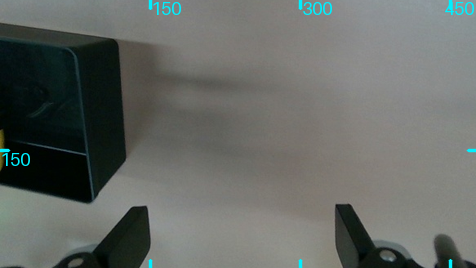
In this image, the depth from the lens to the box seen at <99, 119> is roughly 44.5cm.
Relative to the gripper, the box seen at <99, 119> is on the left.
